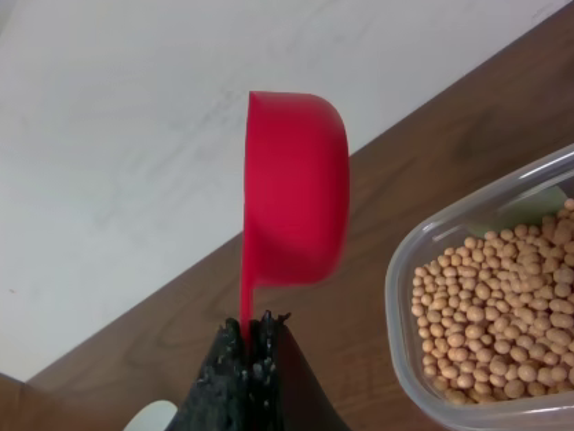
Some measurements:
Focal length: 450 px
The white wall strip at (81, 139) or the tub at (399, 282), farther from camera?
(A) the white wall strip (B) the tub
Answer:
A
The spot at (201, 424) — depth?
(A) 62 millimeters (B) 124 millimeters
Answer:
A
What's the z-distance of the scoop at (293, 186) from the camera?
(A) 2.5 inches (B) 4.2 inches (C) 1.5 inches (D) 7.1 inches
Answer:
B
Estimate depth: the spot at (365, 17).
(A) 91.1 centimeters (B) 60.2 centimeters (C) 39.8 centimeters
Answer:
C
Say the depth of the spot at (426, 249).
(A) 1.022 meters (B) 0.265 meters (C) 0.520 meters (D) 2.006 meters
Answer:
B
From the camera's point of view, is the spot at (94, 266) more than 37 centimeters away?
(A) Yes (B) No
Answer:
A
